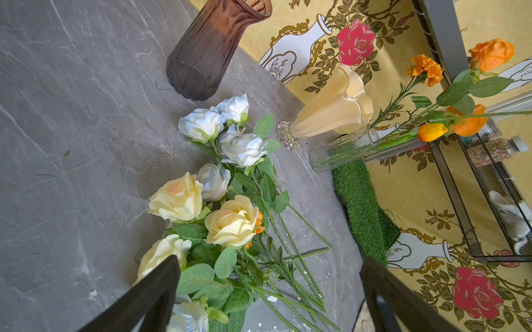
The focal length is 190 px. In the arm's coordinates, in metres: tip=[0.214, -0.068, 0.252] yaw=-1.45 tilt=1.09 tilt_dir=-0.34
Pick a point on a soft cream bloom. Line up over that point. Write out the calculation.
Soft cream bloom: at (176, 202)
Where the gripper would land: (154, 260)
Gap right in the picture ≈ -0.008 m (measured parallel to the ground, though from here the point appears right of the landing spot)
Gap up in the picture ≈ 0.060 m
Picture right, in the arm's axes = (cos(yaw), sin(yaw)) = (cos(-1.45), sin(-1.45)) = (0.121, -0.993)
Picture up, in the arm's axes = (-sin(yaw), cos(yaw)) = (0.993, 0.121)
Move = gap right × picture right + gap up × picture up = -0.008 × (0.121, -0.993) + 0.060 × (0.993, 0.121) = (0.059, 0.015) m
Target = tip + move = (0.214, -0.068) + (0.059, 0.015) = (0.273, -0.053) m
Length of the move = √(0.059² + 0.015²) = 0.061 m
Lined up before the move (within 0.02 m)? 0.061 ≥ 0.02, so no
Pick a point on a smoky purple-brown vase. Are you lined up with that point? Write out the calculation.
Smoky purple-brown vase: at (200, 57)
Where the gripper would land: (154, 260)
Gap right in the picture ≈ -0.017 m (measured parallel to the ground, though from here the point appears right of the landing spot)
Gap up in the picture ≈ 0.294 m
Picture right, in the arm's axes = (cos(yaw), sin(yaw)) = (cos(-1.45), sin(-1.45)) = (0.121, -0.993)
Picture up, in the arm's axes = (-sin(yaw), cos(yaw)) = (0.993, 0.121)
Move = gap right × picture right + gap up × picture up = -0.017 × (0.121, -0.993) + 0.294 × (0.993, 0.121) = (0.290, 0.052) m
Target = tip + move = (0.214, -0.068) + (0.290, 0.052) = (0.504, -0.016) m
Length of the move = √(0.290² + 0.052²) = 0.295 m
Lined up (within 0.02 m)? 0.295 ≥ 0.02, so no
